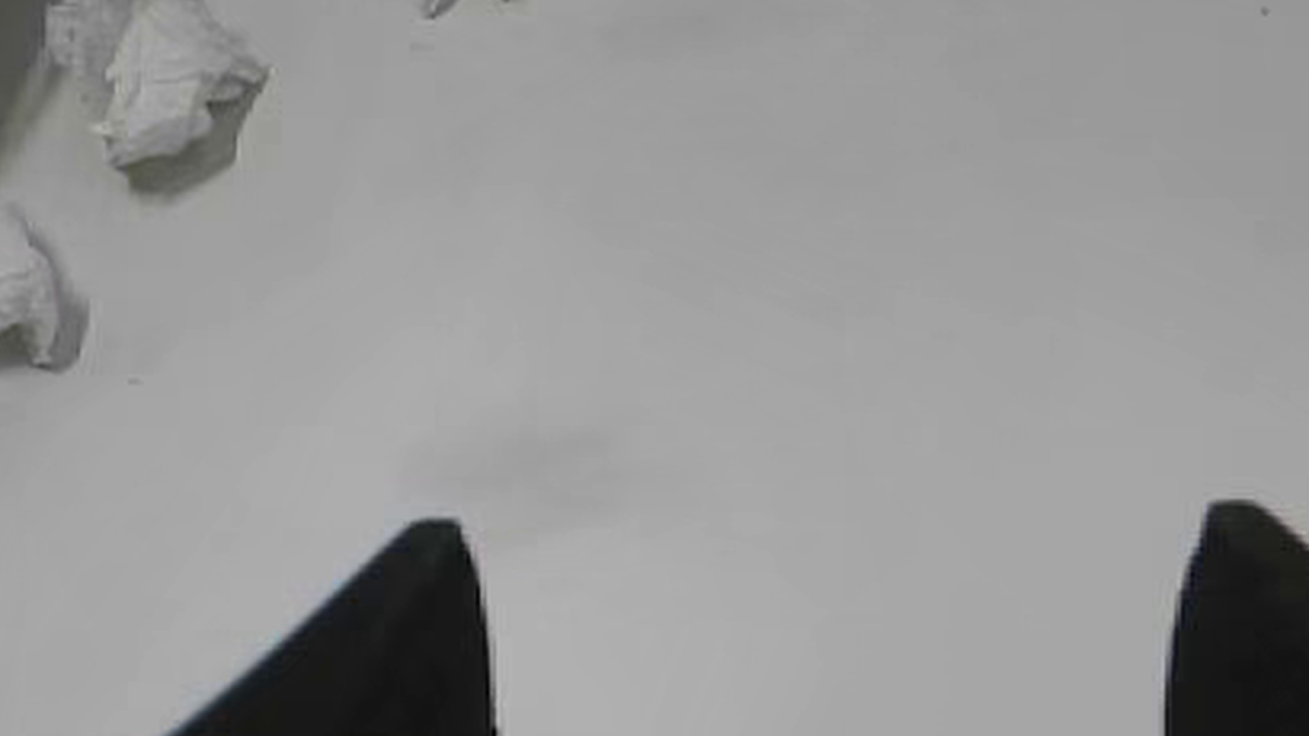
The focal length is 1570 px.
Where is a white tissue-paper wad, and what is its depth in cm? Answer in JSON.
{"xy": [152, 56], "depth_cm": 42.7}
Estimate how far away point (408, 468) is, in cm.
37.5
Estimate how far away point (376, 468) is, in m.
0.376
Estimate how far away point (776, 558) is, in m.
0.355
